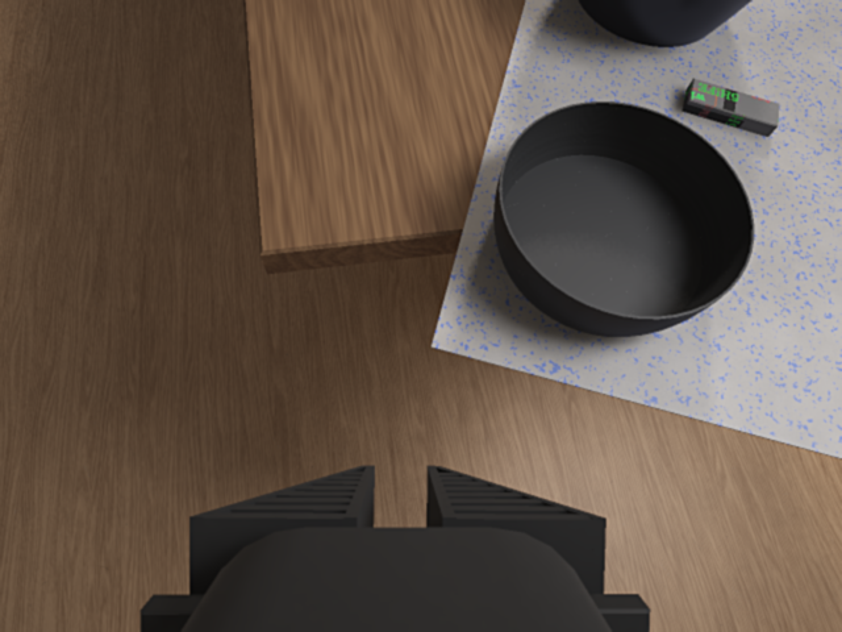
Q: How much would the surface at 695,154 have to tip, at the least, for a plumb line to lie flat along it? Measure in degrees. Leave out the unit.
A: 3
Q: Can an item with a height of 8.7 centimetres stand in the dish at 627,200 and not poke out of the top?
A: Nope.
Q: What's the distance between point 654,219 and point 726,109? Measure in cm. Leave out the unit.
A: 10.8
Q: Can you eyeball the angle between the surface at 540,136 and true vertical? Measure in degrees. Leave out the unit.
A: 5
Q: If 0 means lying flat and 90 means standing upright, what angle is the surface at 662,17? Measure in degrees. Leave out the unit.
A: 72
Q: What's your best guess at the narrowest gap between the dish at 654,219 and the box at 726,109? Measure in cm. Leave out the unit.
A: 6.3
